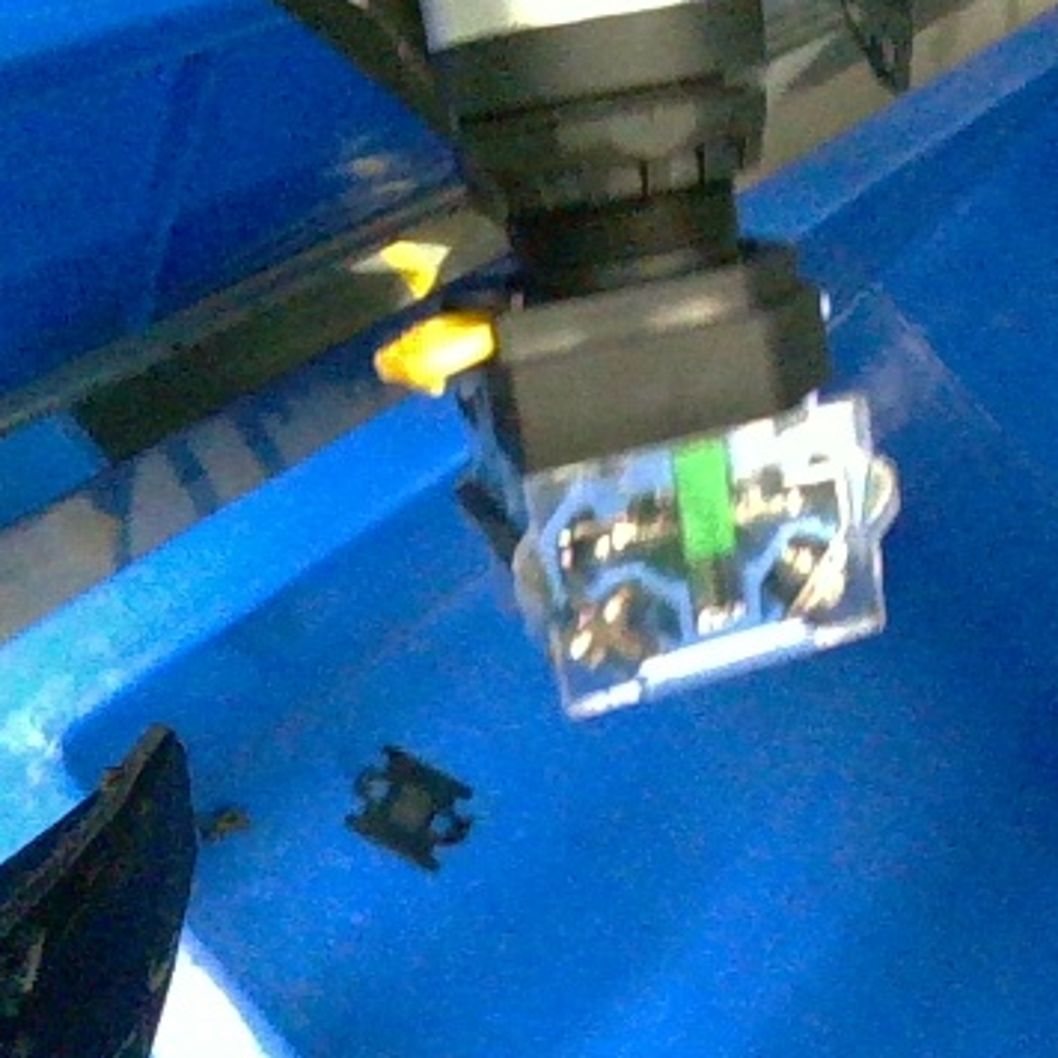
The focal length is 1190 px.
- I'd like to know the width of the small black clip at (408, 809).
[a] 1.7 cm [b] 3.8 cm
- b
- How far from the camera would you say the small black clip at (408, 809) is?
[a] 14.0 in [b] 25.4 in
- a
